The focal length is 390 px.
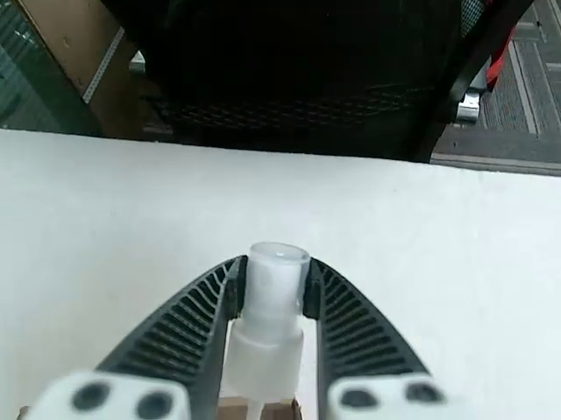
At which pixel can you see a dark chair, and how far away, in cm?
[297,80], 47.4 cm

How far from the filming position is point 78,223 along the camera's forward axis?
0.34 m

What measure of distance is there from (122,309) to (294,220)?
149 mm

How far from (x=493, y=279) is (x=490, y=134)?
1.10 m

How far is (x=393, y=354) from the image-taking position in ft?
0.29

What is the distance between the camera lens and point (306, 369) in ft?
0.85

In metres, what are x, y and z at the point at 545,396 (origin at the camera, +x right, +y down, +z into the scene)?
(0.171, 0.124, 0.262)

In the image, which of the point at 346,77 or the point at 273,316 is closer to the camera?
the point at 273,316

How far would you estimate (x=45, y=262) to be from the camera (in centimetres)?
32.0

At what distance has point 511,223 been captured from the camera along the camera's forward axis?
0.33 m

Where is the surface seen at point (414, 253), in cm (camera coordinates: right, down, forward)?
(10.0, 3.4, 31.5)

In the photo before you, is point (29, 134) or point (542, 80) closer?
point (29, 134)

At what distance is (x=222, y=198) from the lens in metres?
0.34

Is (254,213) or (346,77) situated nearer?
(254,213)

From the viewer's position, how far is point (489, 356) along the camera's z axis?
276mm

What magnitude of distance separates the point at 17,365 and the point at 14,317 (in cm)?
3.7

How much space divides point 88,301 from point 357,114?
1.233ft

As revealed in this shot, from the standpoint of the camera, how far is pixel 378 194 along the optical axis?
1.124 ft
